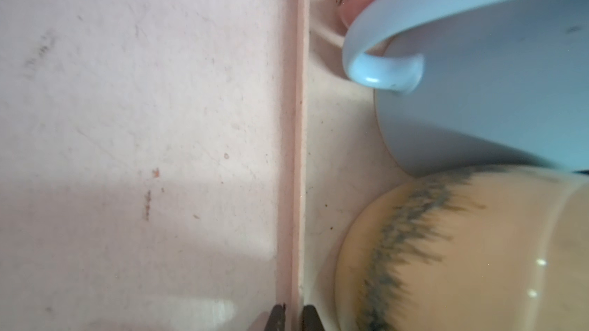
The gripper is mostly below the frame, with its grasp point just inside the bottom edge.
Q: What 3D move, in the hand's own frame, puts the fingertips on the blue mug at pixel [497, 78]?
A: Right: 6.2 cm, up: 8.4 cm and forward: 1.4 cm
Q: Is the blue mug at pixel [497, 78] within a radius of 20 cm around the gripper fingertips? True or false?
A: True
